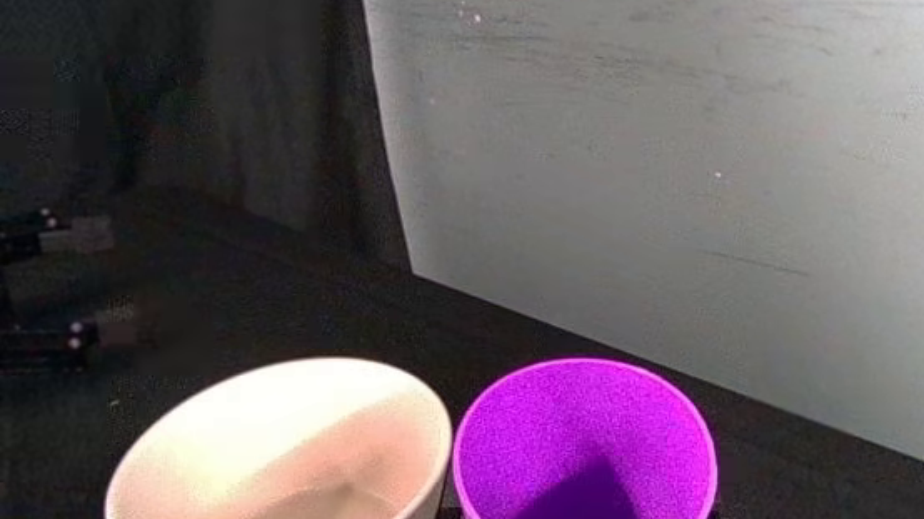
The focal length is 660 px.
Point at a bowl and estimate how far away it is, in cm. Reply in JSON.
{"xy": [276, 494], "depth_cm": 32.7}
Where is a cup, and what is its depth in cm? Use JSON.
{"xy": [584, 483], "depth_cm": 16.3}
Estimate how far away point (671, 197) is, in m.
0.743
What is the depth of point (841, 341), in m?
0.686
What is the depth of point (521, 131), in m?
0.836
